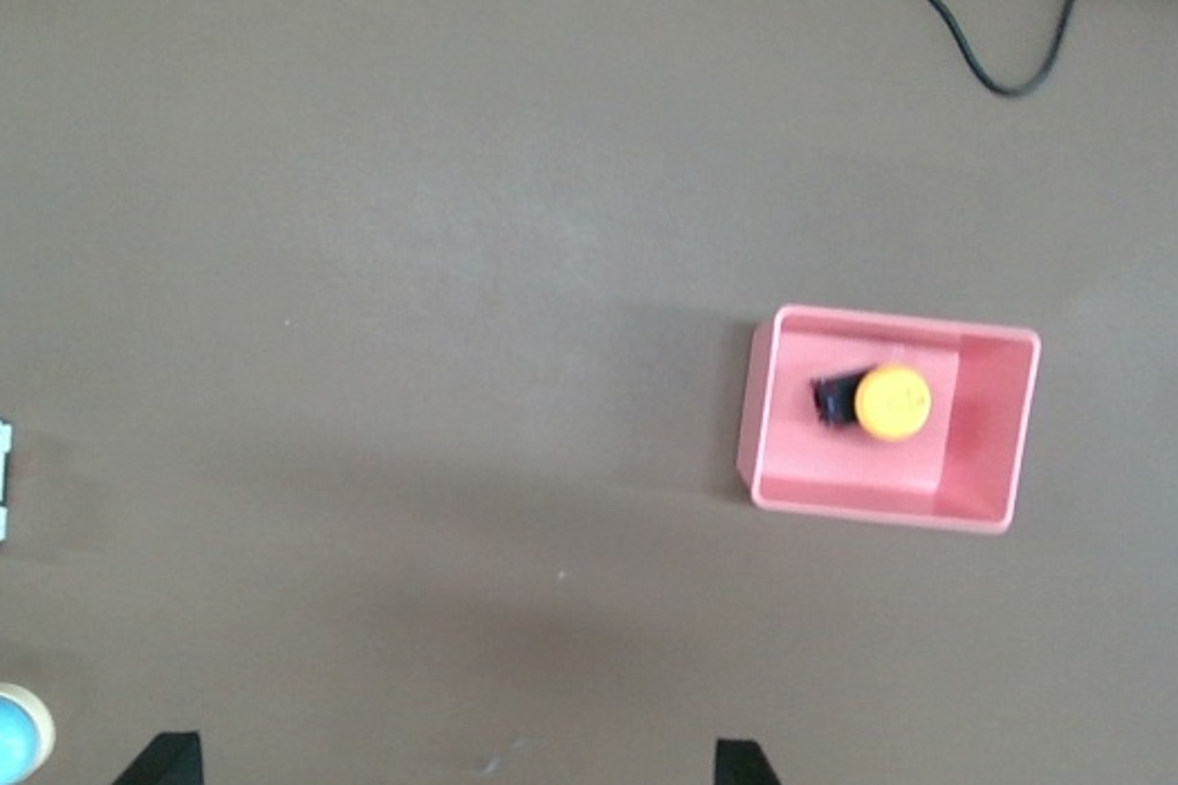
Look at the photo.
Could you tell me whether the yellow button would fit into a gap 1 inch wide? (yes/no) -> No.
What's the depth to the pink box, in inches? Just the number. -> 20.9
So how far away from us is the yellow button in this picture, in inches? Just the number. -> 17.8
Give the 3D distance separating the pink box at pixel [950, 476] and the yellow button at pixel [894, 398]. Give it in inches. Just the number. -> 4.4
